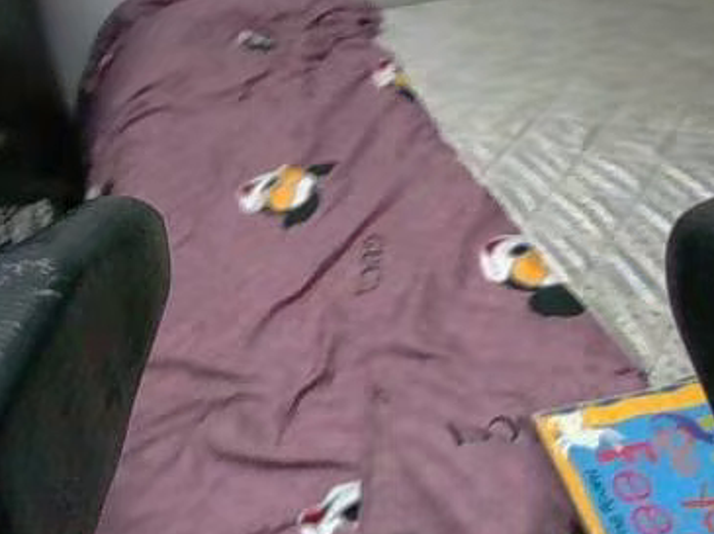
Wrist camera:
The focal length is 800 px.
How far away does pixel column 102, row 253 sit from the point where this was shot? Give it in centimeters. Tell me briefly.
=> Depth: 8.1 cm.
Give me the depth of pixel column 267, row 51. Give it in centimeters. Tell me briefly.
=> 122.2 cm.
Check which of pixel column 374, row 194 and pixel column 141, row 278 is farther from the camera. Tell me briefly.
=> Pixel column 374, row 194, it's more distant.
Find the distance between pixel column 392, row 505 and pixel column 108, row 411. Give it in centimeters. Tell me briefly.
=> It's about 40.7 cm.
